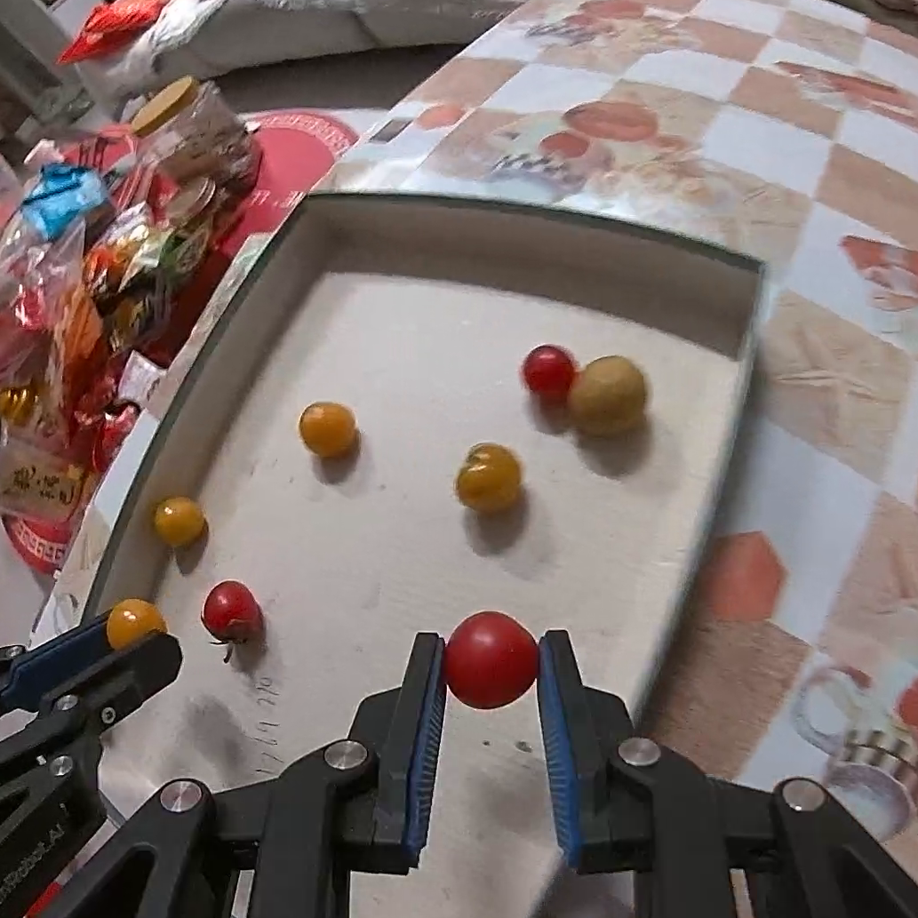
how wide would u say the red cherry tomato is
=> ~2.1 centimetres
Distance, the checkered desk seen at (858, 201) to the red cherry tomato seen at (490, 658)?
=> ~26.9 centimetres
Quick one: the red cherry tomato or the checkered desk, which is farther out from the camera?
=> the checkered desk
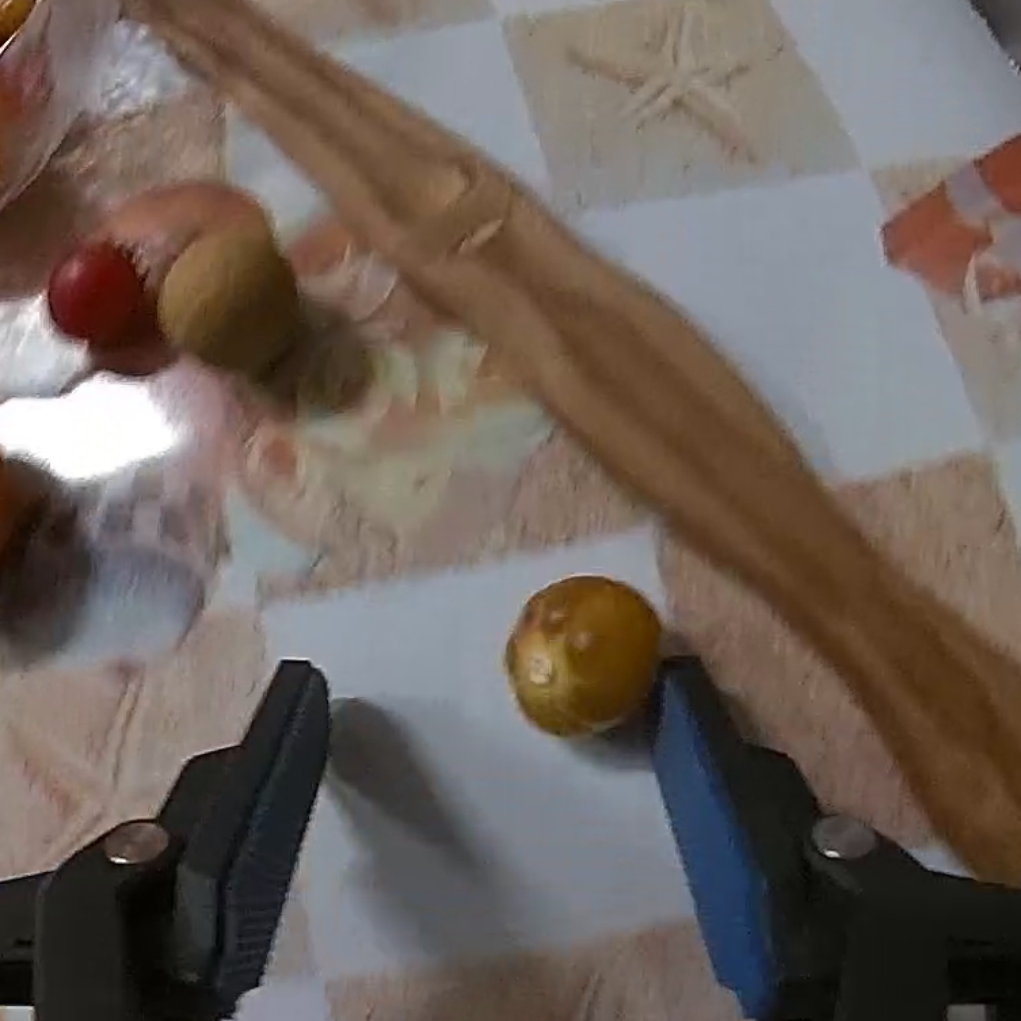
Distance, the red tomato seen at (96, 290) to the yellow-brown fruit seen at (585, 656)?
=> ~11.0 centimetres
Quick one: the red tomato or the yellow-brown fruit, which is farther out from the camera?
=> the red tomato
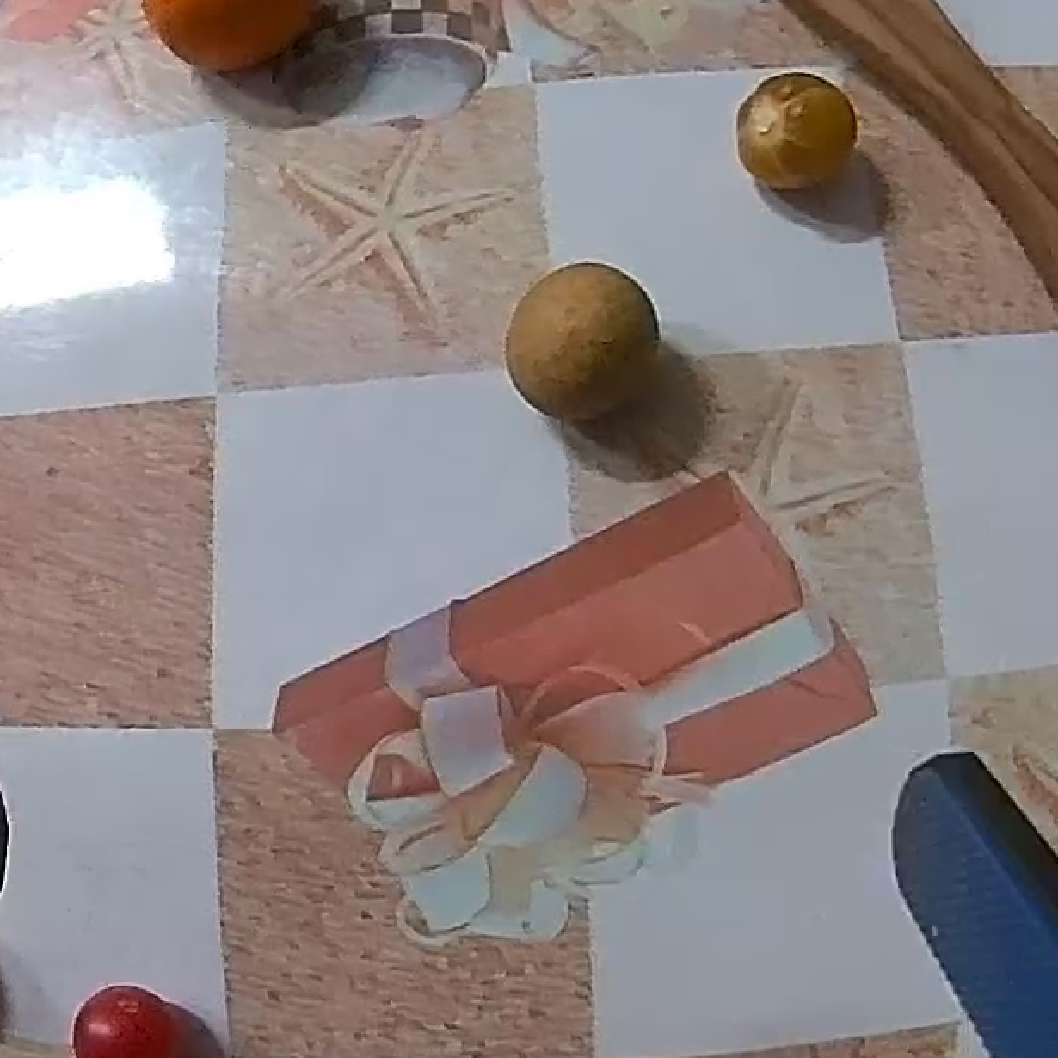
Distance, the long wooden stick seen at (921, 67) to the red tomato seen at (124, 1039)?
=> ~23.8 centimetres
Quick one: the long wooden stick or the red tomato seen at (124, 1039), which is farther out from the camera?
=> the long wooden stick
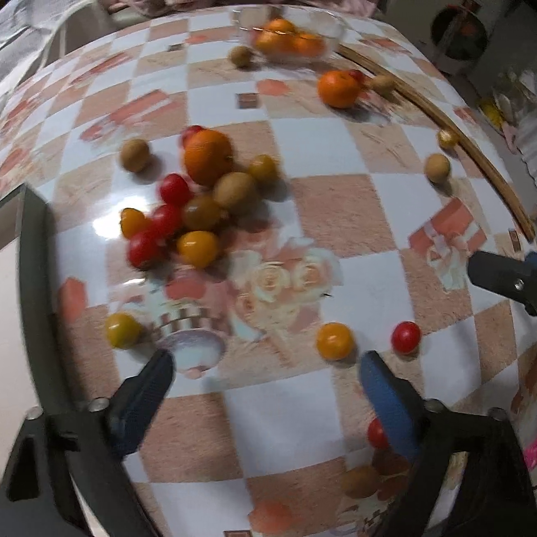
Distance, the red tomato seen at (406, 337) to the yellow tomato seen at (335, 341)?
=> ~4.6 centimetres
